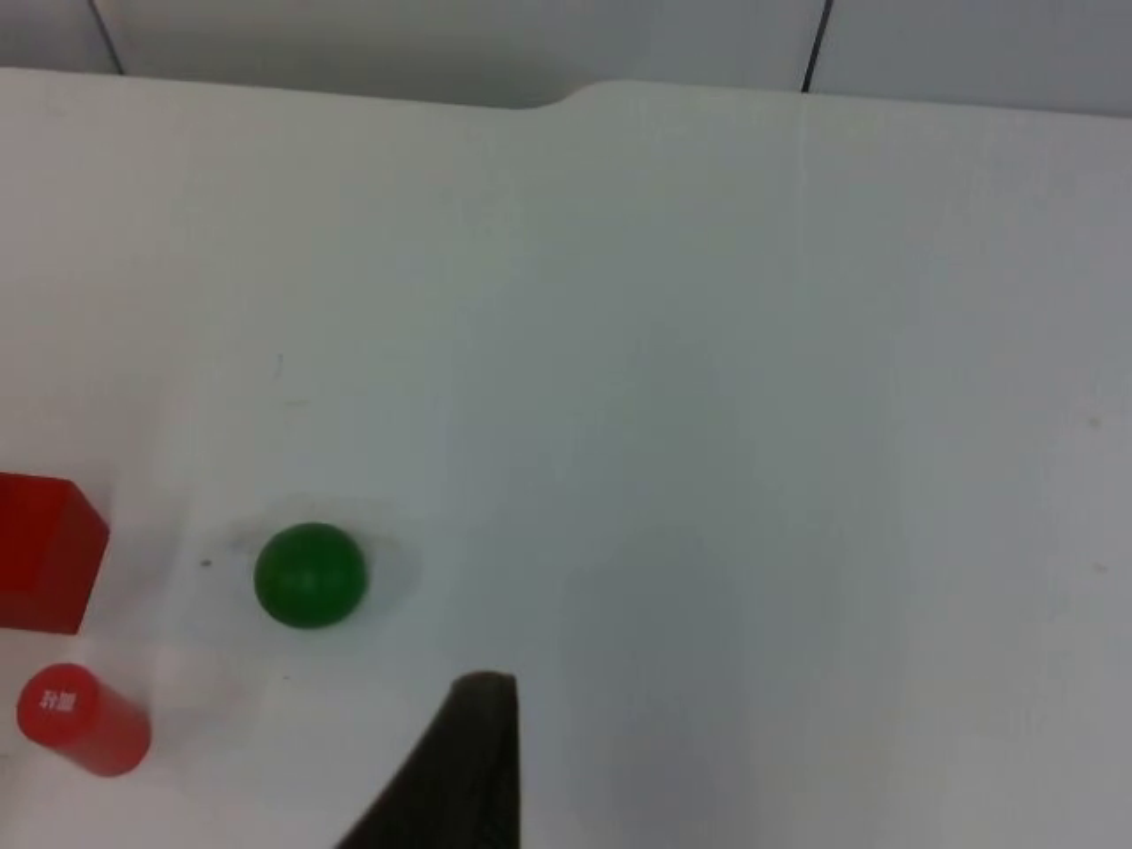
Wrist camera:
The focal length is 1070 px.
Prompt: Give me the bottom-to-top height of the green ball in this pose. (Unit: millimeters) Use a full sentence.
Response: The green ball stands 37 millimetres high.

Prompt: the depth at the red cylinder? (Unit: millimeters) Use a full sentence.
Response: As far as I can tell, the red cylinder is 378 millimetres from the camera.

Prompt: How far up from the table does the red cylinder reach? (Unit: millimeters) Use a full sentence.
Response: The red cylinder stands 59 millimetres high.

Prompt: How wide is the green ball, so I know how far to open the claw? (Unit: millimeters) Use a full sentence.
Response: To fit around the green ball, the fingers should spread 44 millimetres.

